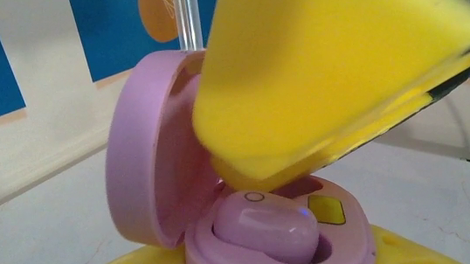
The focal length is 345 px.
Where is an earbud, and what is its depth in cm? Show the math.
Pixel: (263, 230)
Edges: (219, 206), (317, 242)
Span in the image = sqrt((317 - 219)**2 + (242 - 206)**2) = 104 px
Actual span ~ 2.0 cm
Depth = focal length * actual span / span in the image = 345 * 2.0 / 104 = 6.6 cm
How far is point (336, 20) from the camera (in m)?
0.040
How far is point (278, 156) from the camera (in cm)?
5.1
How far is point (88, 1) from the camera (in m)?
0.631
